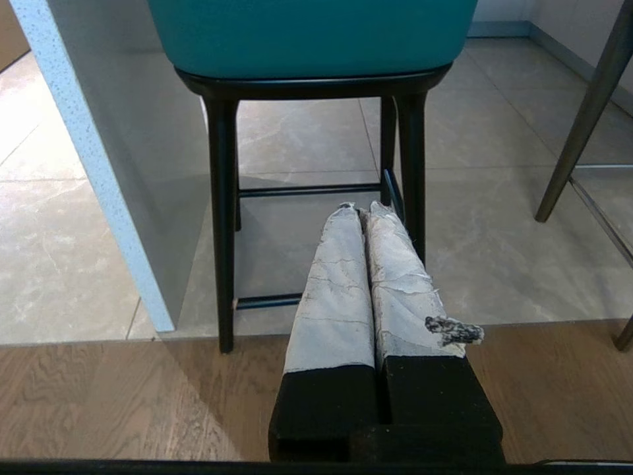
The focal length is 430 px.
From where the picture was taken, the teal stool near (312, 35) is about 48 cm away.
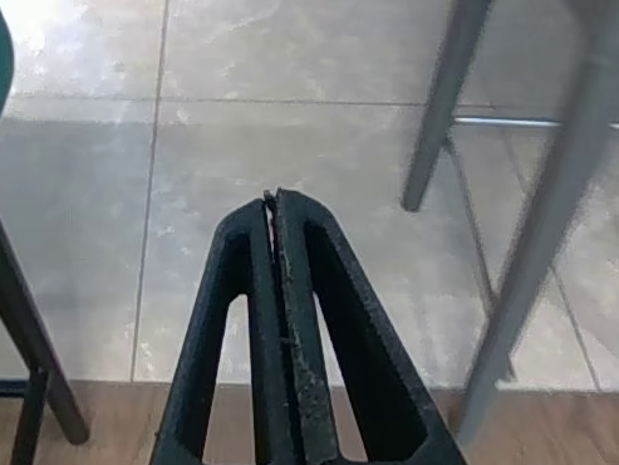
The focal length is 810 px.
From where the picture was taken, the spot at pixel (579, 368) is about 116 cm away.
